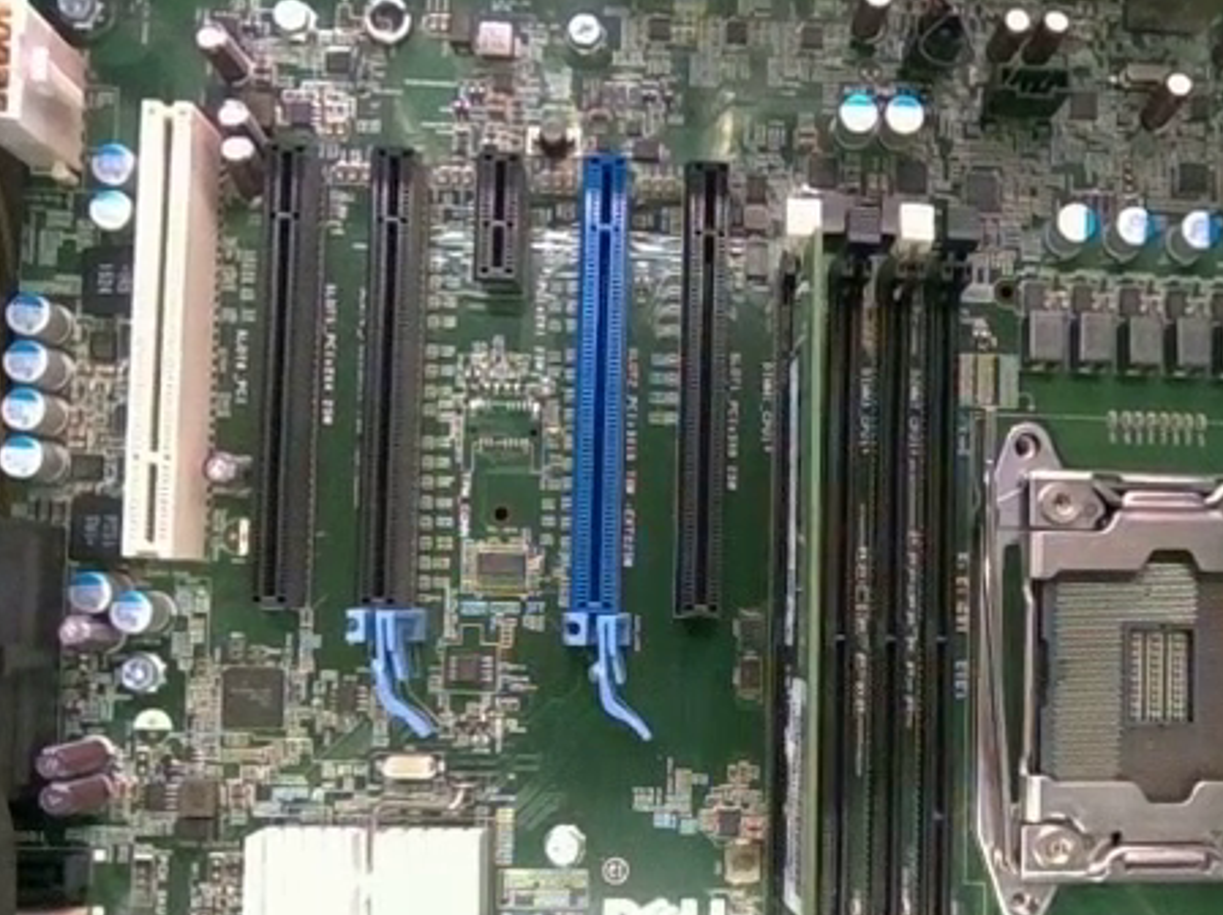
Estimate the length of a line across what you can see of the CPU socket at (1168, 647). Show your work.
True size ~ 8.3 cm
Edge pixels: (1168, 477), (1168, 880)
Size in the image = 880 - 477 = 403 px
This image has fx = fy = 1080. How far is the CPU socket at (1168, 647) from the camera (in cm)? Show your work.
Distance = focal length * true size / size in the image = 1080 * 8.3 / 403 = 22.2 cm
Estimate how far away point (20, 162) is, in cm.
20.8
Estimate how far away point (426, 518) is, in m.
0.216
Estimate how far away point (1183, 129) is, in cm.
23.0
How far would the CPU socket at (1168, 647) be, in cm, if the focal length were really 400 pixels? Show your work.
Distance = focal length * true size / size in the image = 400 * 8.3 / 403 = 8.2 cm
